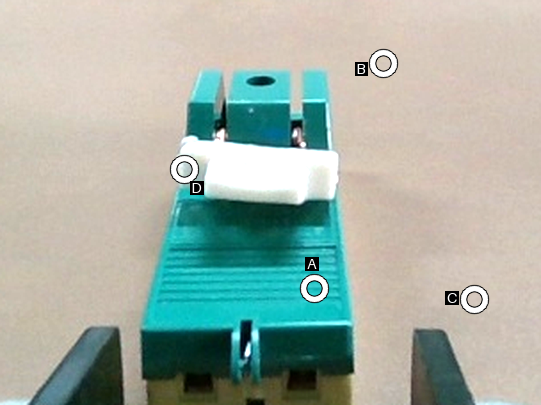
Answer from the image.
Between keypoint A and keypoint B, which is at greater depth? keypoint B
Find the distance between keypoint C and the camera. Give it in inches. 7.6 inches
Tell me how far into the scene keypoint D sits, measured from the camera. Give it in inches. 6.7 inches
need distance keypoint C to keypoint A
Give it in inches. 2.5 inches
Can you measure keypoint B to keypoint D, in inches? 8.9 inches
